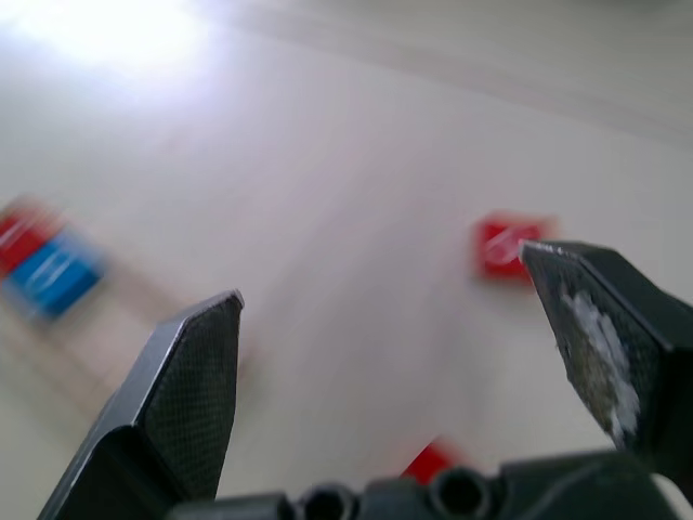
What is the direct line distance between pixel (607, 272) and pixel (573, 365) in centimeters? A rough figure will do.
2 cm.
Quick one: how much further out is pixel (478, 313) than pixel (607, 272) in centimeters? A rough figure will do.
10 cm.
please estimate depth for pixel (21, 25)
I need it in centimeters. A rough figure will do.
28 cm.
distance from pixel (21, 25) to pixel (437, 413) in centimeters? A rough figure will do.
35 cm.
